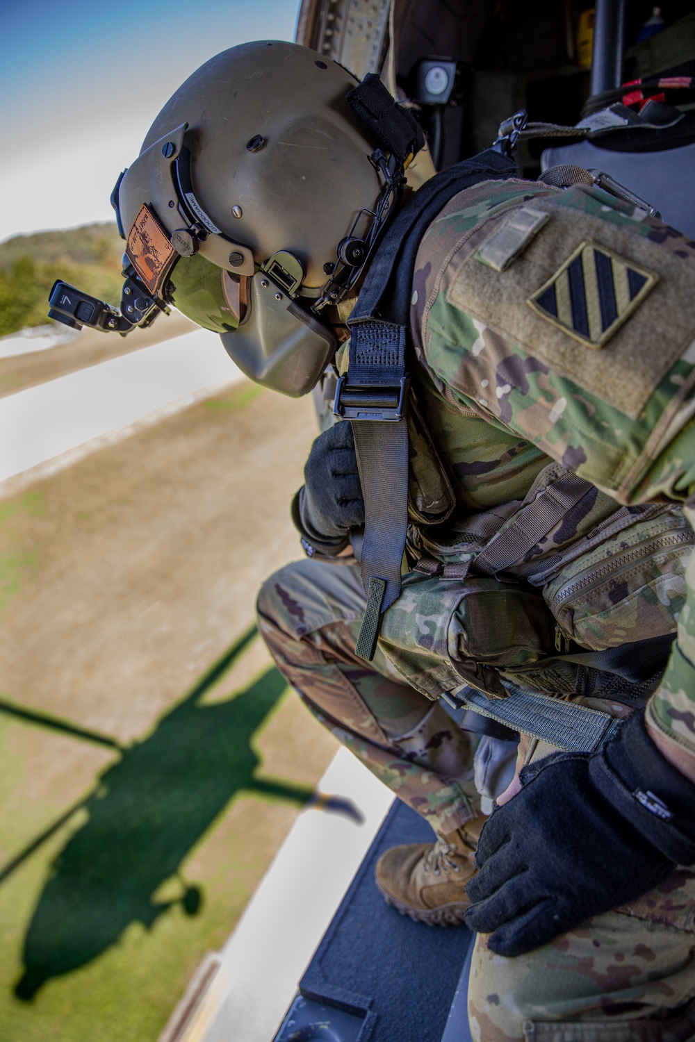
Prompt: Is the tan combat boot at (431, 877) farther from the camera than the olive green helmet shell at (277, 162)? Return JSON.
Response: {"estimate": true}

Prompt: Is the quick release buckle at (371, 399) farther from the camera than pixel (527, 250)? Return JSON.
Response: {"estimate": true}

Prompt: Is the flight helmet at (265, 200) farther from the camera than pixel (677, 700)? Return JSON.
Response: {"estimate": true}

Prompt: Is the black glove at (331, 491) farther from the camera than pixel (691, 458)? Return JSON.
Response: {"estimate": true}

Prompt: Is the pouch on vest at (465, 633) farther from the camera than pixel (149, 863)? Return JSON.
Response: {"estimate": false}

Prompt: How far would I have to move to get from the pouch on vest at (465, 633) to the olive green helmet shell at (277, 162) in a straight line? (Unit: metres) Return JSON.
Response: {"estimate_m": 0.498}

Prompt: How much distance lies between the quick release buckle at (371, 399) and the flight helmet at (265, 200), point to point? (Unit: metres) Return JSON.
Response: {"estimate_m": 0.239}

